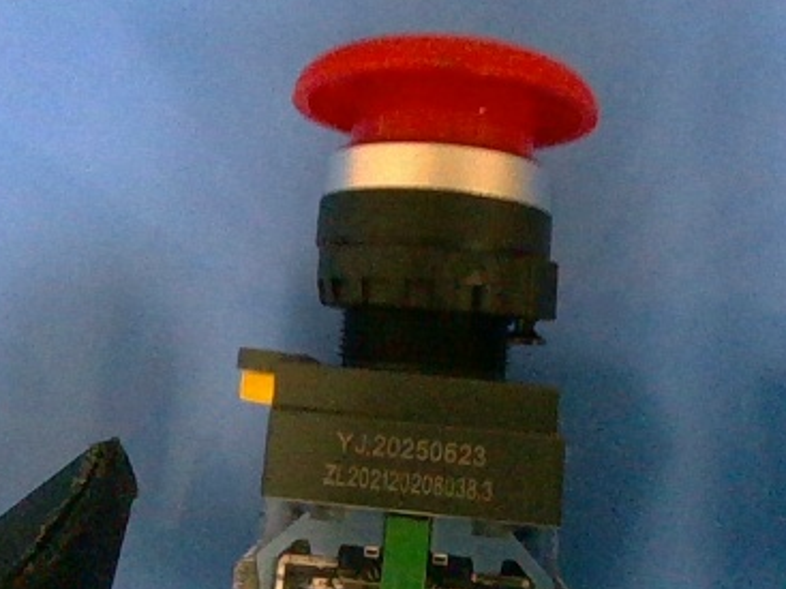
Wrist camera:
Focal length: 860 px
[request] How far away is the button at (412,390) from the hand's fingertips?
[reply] The separation between the fingertips and the button at (412,390) measures 1.5 cm.
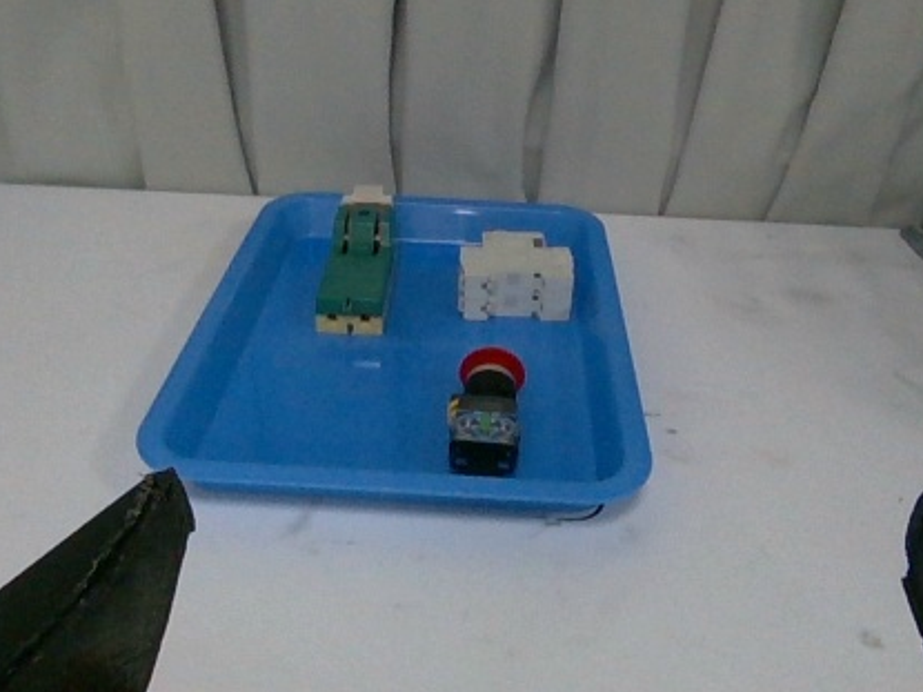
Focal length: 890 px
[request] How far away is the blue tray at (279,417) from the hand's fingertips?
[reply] The separation between the fingertips and the blue tray at (279,417) measures 43.2 cm.
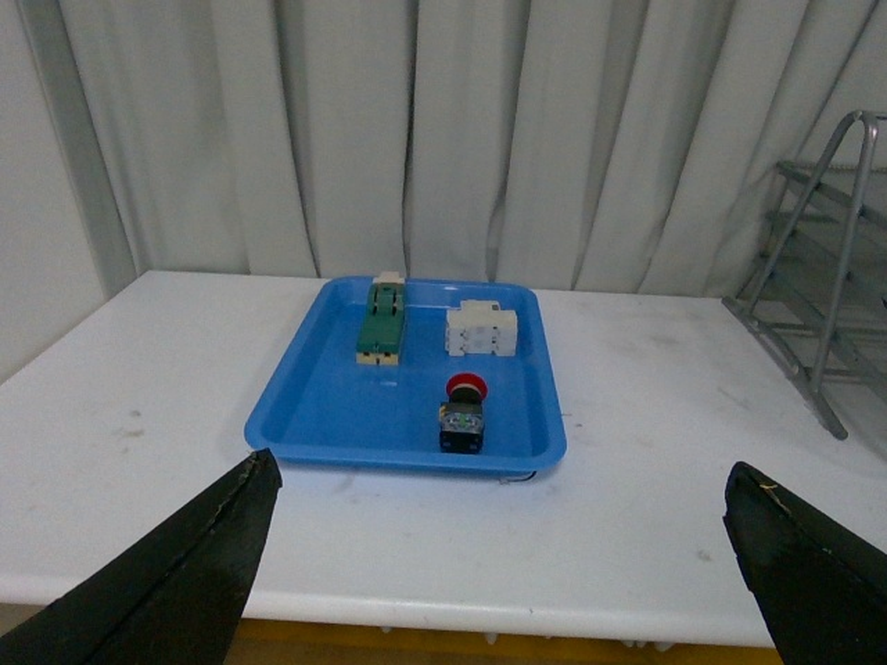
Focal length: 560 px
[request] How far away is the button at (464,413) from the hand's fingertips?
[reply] The separation between the fingertips and the button at (464,413) measures 36.8 cm.
